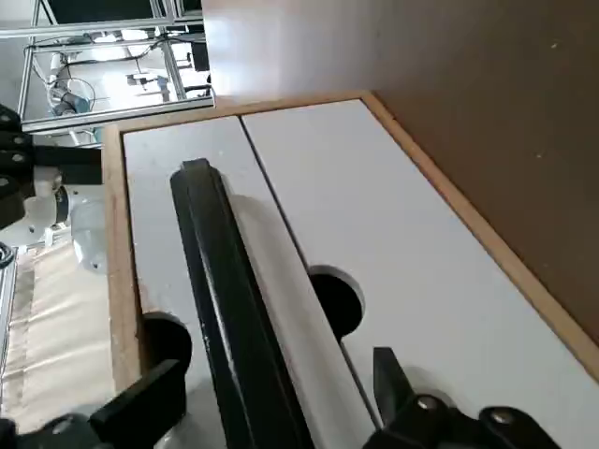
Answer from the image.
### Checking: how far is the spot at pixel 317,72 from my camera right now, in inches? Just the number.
15.5

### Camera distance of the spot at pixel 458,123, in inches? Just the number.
8.5

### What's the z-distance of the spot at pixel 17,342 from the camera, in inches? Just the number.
52.0

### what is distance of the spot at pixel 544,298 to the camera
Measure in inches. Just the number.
7.1

